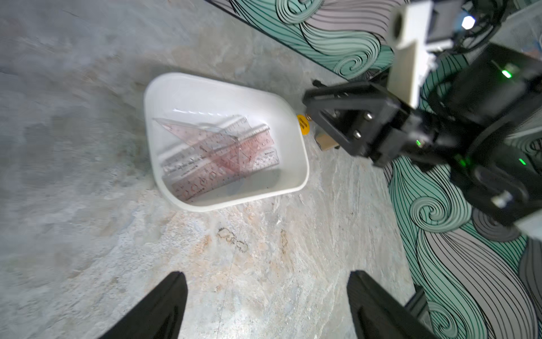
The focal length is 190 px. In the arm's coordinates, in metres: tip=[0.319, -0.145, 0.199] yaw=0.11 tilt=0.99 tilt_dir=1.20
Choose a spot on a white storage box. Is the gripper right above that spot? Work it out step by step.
White storage box: at (200, 101)
Where the gripper would land: (179, 262)
Error right in the image: about -0.009 m, after correcting for the viewing angle (in raw pixels, the point is right of the landing spot)
Error up in the image: about 0.211 m
Image right, in the arm's axes = (cos(yaw), sin(yaw)) = (cos(0.11), sin(0.11)) = (0.994, 0.110)
Image up, in the arm's axes = (-sin(yaw), cos(yaw)) = (-0.110, 0.994)
Move = error right * image right + error up * image up = -0.009 * (0.994, 0.110) + 0.211 * (-0.110, 0.994) = (-0.032, 0.209) m
Goal = tip + move = (0.319, -0.145) + (-0.032, 0.209) = (0.287, 0.064) m
Length of the move = sqrt((-0.032)^2 + 0.209^2) = 0.211 m
Lined up (within 0.02 m)? 0.211 >= 0.02, so no
